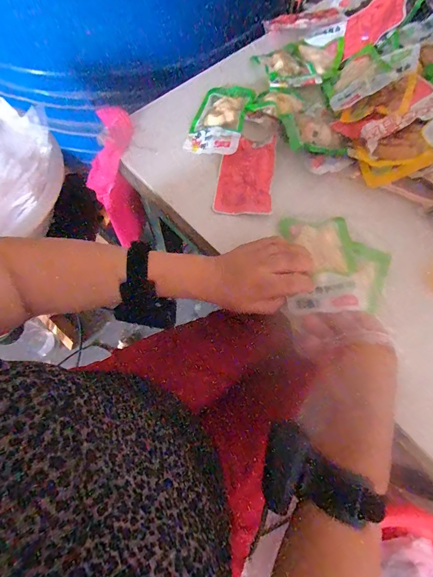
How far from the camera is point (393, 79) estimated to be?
409 mm

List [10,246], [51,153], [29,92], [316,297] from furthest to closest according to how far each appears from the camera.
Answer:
[29,92], [51,153], [316,297], [10,246]

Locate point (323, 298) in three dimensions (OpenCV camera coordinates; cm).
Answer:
(12.0, 1.1, 35.3)

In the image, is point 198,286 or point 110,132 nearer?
point 198,286

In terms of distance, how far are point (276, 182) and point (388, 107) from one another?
0.172 metres

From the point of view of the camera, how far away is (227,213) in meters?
0.413

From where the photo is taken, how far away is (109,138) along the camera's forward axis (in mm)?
460

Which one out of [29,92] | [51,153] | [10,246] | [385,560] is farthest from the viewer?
[29,92]

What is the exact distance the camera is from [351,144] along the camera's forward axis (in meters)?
0.414

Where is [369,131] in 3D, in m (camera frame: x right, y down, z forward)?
(0.196, -0.201, 0.402)

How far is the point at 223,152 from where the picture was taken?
17.40 inches

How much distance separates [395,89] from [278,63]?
0.641ft

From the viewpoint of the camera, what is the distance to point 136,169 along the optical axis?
1.436 ft

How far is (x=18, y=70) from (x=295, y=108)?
0.620m

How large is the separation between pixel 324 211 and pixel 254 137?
0.488ft

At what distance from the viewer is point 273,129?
450 mm

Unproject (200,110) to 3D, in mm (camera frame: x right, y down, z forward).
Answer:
(-25, -273, 479)

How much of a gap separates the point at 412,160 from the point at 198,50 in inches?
30.43

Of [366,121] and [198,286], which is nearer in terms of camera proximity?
[198,286]

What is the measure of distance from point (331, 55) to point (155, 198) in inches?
14.91

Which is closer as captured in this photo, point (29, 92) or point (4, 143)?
point (4, 143)

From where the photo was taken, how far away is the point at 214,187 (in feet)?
1.407

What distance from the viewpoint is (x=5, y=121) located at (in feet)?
1.764
